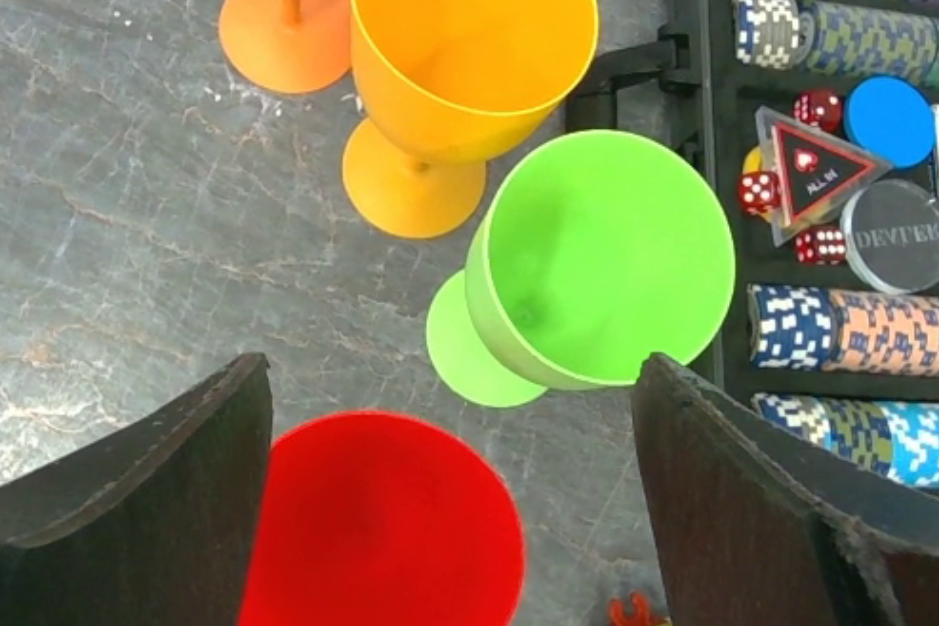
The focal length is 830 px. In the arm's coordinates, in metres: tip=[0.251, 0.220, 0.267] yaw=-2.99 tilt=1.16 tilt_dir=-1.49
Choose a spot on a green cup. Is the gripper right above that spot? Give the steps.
Green cup: pixel (591, 288)
Going straight down, the gripper lands at: (399, 416)
Gap right in the image ≈ 0.080 m
Gap up in the image ≈ 0.056 m
Image right, in the arm's axes = (cos(yaw), sin(yaw)) = (cos(-2.99), sin(-2.99)) = (-0.989, -0.151)
Image up, in the arm's axes = (-sin(yaw), cos(yaw)) = (0.151, -0.989)
Move = gap right × image right + gap up × image up = 0.080 × (-0.989, -0.151) + 0.056 × (0.151, -0.989) = (-0.071, -0.067) m
New position = tip + move = (0.251, 0.220) + (-0.071, -0.067) = (0.180, 0.153) m
Distance to move = √((-0.071)² + (-0.067)²) = 0.098 m
Lined up (within 0.02 m)? 0.098 ≥ 0.02, so no
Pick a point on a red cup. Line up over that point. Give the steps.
Red cup: pixel (389, 548)
Going straight down, the gripper lands at: (399, 416)
Gap right in the image ≈ 0.000 m
Gap up in the image ≈ -0.038 m
Image right, in the arm's axes = (cos(yaw), sin(yaw)) = (cos(-2.99), sin(-2.99)) = (-0.989, -0.151)
Image up, in the arm's axes = (-sin(yaw), cos(yaw)) = (0.151, -0.989)
Move = gap right × image right + gap up × image up = 0.000 × (-0.989, -0.151) + (-0.038) × (0.151, -0.989) = (-0.006, 0.038) m
New position = tip + move = (0.251, 0.220) + (-0.006, 0.038) = (0.245, 0.258) m
Distance to move = √((-0.006)² + 0.038²) = 0.038 m
Lined up to begin with (within 0.02 m)? 0.038 ≥ 0.02, so no
